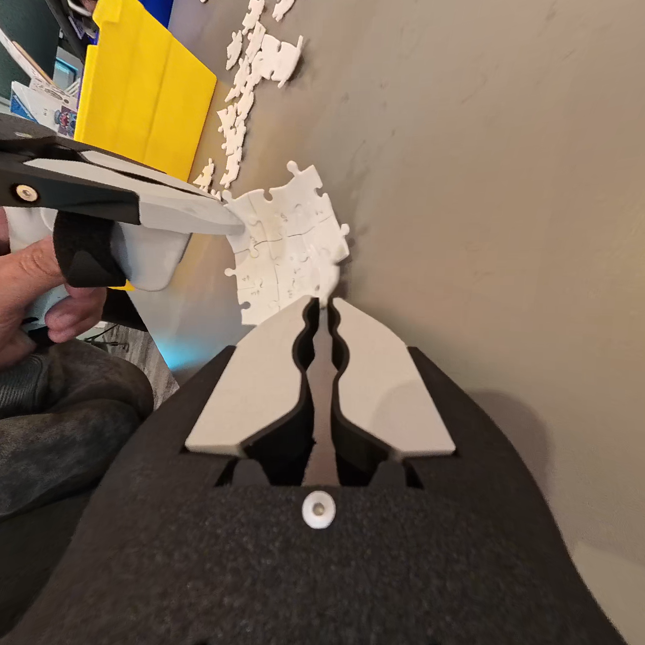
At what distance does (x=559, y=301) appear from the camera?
89 mm

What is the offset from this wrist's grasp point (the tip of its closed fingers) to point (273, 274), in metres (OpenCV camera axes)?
(-0.031, -0.020, 0.031)

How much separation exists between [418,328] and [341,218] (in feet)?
0.27

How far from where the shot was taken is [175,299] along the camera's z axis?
0.33 m

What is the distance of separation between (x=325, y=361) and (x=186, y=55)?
36.0 centimetres

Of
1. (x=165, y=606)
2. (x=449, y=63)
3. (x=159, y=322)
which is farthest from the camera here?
(x=159, y=322)

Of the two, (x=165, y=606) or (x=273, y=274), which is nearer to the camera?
(x=165, y=606)

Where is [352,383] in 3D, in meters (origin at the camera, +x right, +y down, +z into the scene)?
(0.009, 0.018, 0.080)

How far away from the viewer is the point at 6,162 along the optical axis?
0.11 meters

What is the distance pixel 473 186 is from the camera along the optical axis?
0.364 feet

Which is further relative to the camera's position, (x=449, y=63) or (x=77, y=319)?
(x=77, y=319)

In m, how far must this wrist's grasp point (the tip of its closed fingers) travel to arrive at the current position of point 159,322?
0.32

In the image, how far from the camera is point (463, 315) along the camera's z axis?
10.9 centimetres

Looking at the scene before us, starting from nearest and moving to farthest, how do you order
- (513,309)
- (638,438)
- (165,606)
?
(165,606) < (638,438) < (513,309)

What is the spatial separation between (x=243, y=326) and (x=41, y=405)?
14.6 cm

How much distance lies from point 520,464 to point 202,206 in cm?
17.0

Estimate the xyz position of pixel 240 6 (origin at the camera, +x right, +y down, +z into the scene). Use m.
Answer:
(-0.088, -0.339, 0.291)

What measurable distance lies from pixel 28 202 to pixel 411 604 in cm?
17.3

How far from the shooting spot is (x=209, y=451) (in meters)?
0.06

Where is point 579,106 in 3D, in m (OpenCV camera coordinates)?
(0.086, -0.072, 0.091)

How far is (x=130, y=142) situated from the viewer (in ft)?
0.96

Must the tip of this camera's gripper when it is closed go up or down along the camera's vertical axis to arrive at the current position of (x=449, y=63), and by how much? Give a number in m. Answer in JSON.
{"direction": "up", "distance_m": 0.108}

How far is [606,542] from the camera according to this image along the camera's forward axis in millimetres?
76

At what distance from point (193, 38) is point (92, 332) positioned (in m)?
4.12

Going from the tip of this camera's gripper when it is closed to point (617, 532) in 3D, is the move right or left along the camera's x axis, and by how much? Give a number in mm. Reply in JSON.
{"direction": "right", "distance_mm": 83}

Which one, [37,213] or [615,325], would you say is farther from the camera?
[37,213]

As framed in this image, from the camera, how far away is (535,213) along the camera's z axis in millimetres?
96
